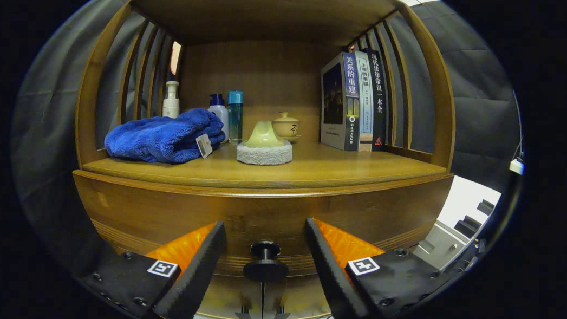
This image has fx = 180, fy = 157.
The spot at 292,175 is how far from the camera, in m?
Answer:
0.174 m
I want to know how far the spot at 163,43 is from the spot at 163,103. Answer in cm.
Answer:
19.9 cm
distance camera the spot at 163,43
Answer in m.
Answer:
0.278 m
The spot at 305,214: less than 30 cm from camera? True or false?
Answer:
true
